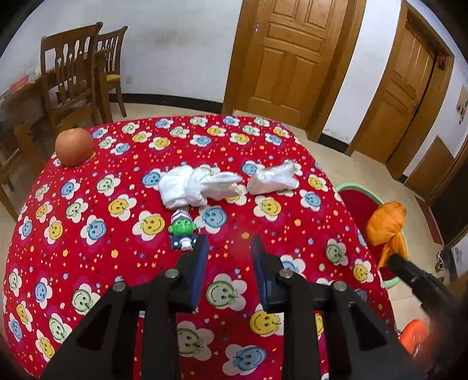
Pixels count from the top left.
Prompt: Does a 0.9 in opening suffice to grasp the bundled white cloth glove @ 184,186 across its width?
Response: no

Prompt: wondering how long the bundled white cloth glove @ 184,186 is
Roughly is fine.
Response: 4 in

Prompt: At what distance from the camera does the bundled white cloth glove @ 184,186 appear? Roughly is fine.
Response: 7 in

